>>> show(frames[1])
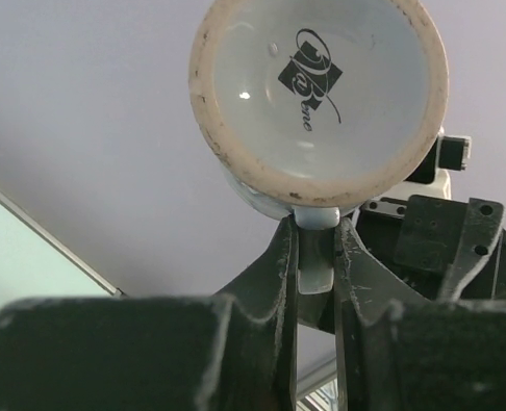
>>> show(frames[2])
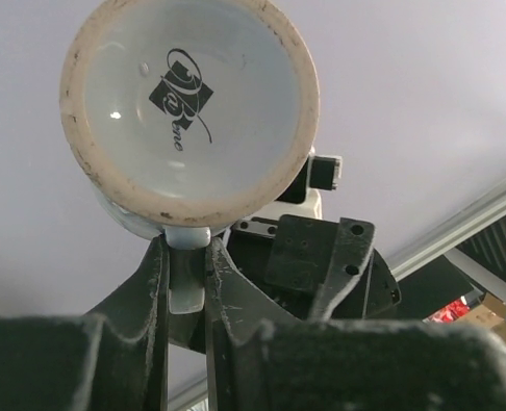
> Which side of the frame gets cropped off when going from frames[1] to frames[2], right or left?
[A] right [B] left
B
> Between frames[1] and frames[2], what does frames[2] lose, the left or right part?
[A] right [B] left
B
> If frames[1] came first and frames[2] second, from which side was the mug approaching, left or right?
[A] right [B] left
A
